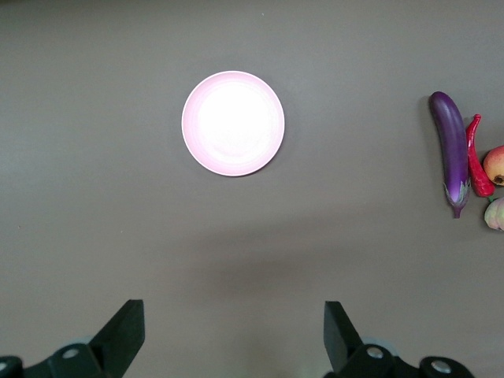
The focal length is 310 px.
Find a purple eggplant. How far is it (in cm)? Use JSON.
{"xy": [445, 112], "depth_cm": 55.4}
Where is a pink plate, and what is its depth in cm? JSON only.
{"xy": [233, 122], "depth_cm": 59.7}
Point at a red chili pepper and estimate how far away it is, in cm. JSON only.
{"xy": [483, 187], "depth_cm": 57.5}
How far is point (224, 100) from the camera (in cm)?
59.1
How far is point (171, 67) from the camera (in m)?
0.596
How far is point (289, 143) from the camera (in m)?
0.608
